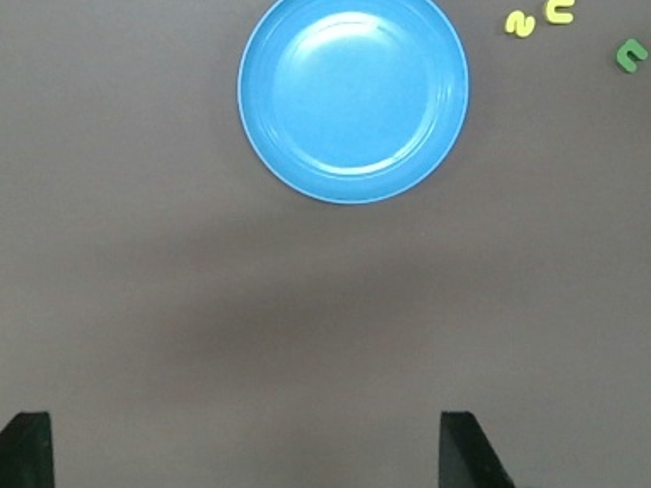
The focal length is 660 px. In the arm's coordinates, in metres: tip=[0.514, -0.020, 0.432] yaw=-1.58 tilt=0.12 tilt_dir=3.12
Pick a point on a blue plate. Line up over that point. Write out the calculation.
Blue plate: pixel (355, 72)
Spot straight below the gripper: (279, 147)
Error right in the image ~ 0.068 m
Error up in the image ~ 0.065 m
Image right, in the arm's axes = (cos(yaw), sin(yaw)) = (cos(-1.58), sin(-1.58)) = (-0.009, -1.000)
Image up, in the arm's axes = (-sin(yaw), cos(yaw)) = (1.000, -0.009)
Move = error right * image right + error up * image up = 0.068 * (-0.009, -1.000) + 0.065 * (1.000, -0.009) = (0.064, -0.069) m
New position = tip + move = (0.514, -0.020) + (0.064, -0.069) = (0.578, -0.089) m
Length of the move = sqrt(0.064**2 + (-0.069)**2) = 0.094 m
Lined up already (within 0.02 m)? 0.094 >= 0.02, so no
